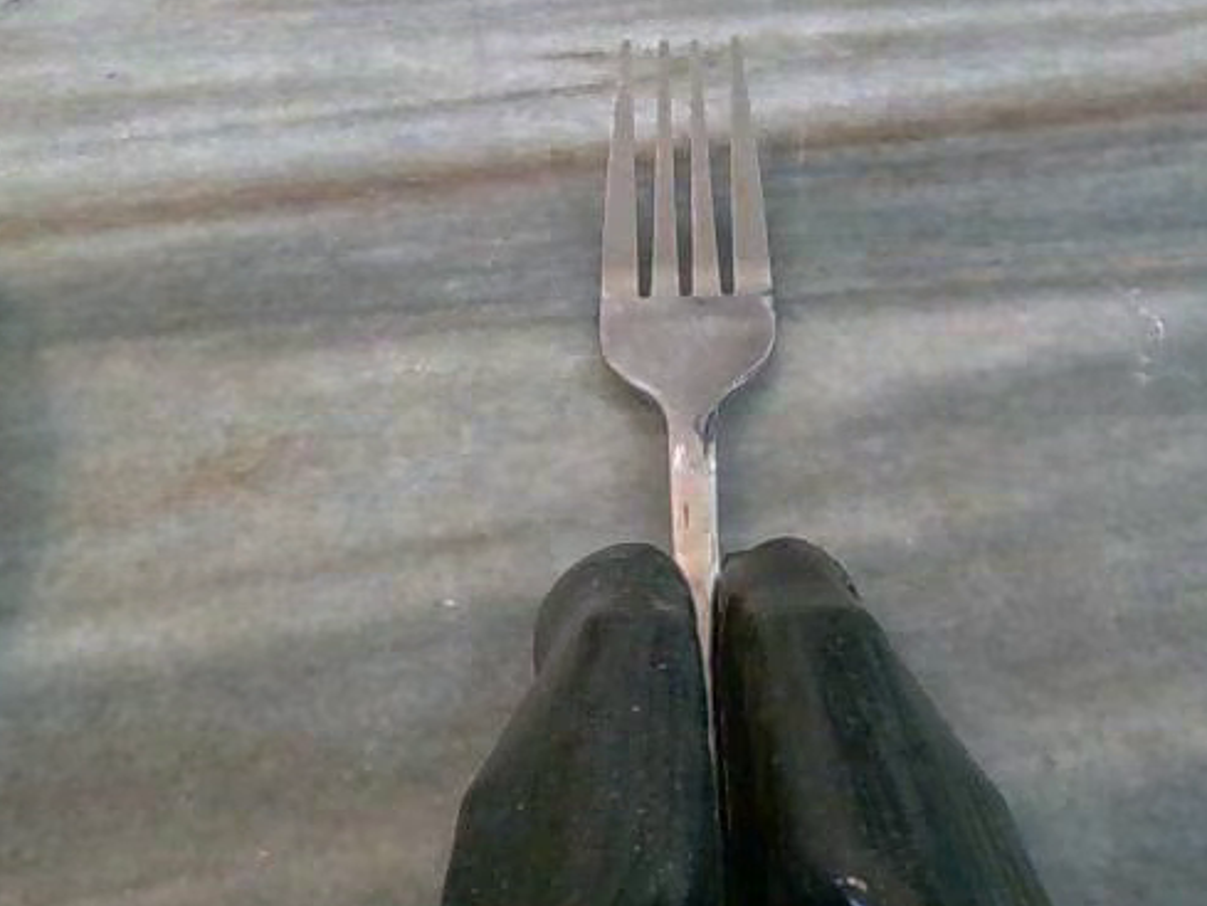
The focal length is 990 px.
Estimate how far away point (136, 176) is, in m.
0.168
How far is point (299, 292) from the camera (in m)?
0.148
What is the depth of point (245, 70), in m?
0.185
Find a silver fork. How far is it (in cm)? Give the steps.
Location: (687, 349)
Opposite edges: (603, 354), (768, 354)
Span in the image = 768 - 603 = 165 px
Real span ~ 2.2 cm
Distance from the camera = focal length * real span / span in the image = 990 * 2.2 / 165 = 13.2 cm
